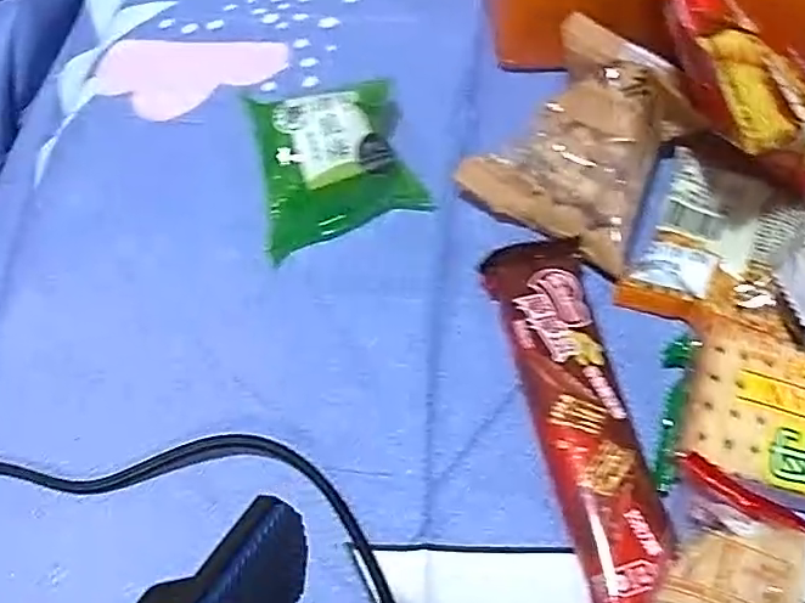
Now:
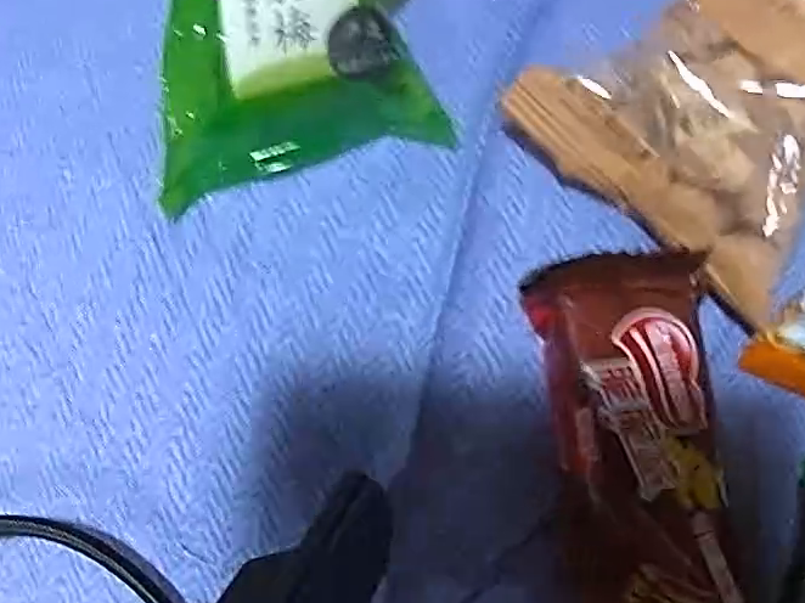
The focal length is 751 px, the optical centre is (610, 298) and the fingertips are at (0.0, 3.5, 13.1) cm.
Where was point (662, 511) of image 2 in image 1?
[569, 366]
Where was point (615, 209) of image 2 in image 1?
[528, 228]
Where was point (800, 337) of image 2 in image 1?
[643, 276]
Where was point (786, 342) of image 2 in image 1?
[635, 281]
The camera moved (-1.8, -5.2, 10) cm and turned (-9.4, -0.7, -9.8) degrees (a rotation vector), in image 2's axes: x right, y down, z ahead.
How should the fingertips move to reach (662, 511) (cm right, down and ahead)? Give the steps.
Match in image 1: (569, 366)
Lens distortion: small
Without the rotation = (569, 366) rotated by (9.4, 0.7, 9.8) degrees = (578, 236)
Shift in y = 236 - 511 = -275 px
Pixels from centre = 236 - 298 = -62 px
Depth = (focal length * move down - pixels from centre * move ahead) / shift = (751 * (-5.2) - (-62) * 10) / (-275) = (-3905.2 - (-620)) / (-275) = -3285.2 / (-275) = 11.9 cm
Right of the camera = (x - centre x) * depth / focal length = (662 - 610) * 11.9 / 751 = 0.8 cm
Down from the camera = (y - centre y) * depth / focal length = (511 - 298) * 11.9 / 751 = 3.4 cm
From the fingertips = (right, down, depth) - fingertips = (0.8, 3.4, 11.9) - (0.0, 3.5, 13.1) = (0.8, -0.1, -1.2) cm
Between the fingers? yes
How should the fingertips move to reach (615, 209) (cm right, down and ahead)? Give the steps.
Match in image 1: (528, 228)
Lens distortion: small
Without the rotation = (528, 228) rotated by (9.4, 0.7, 9.8) degrees = (559, 89)
Shift in y = 89 - 209 = -120 px
Pixels from centre = 89 - 298 = -209 px
Depth = (focal length * move down - pixels from centre * move ahead) / shift = (751 * (-5.2) - (-209) * 10) / (-120) = (-3905.2 - (-2090)) / (-120) = -1815.2 / (-120) = 15.1 cm
Right of the camera = (x - centre x) * depth / focal length = (615 - 610) * 15.1 / 751 = 0.1 cm
Down from the camera = (y - centre y) * depth / focal length = (209 - 298) * 15.1 / 751 = -1.8 cm
From the fingertips = (right, down, depth) - fingertips = (0.1, -1.8, 15.1) - (0.0, 3.5, 13.1) = (0.1, -5.3, 2.0) cm
Between the fingers? no
